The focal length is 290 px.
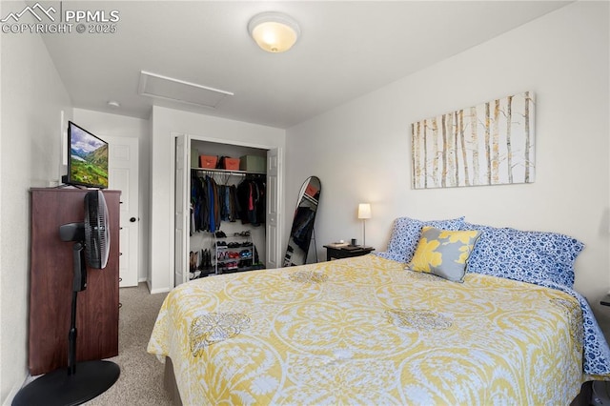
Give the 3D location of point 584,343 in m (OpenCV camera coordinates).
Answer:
(1.42, 0.71, 1.47)

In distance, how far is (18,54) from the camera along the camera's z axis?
1.76 m

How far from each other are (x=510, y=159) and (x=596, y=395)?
153 centimetres

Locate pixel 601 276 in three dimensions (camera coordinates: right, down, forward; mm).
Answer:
(1796, 447, 1745)

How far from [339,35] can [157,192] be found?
298 centimetres

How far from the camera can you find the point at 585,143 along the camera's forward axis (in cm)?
181

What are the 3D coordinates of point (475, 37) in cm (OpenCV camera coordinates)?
(132, -128, 224)

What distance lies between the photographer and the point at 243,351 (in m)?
0.94

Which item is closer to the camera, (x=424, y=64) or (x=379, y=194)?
(x=424, y=64)

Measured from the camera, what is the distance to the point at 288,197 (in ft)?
15.9

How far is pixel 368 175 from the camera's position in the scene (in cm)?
334

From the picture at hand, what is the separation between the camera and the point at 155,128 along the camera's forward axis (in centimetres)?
378

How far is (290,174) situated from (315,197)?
901mm

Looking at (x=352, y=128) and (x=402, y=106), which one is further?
(x=352, y=128)

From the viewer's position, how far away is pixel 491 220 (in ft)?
7.37

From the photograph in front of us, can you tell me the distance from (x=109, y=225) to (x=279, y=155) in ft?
9.03

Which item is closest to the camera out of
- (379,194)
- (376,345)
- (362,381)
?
(362,381)

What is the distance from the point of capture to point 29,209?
6.32 ft

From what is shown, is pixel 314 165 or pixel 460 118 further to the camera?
pixel 314 165

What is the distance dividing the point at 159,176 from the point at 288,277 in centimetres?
280

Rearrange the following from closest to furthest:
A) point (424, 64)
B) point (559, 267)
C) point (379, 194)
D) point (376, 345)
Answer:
point (376, 345) < point (559, 267) < point (424, 64) < point (379, 194)

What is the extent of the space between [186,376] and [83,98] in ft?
12.5

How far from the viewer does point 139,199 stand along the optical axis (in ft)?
14.1
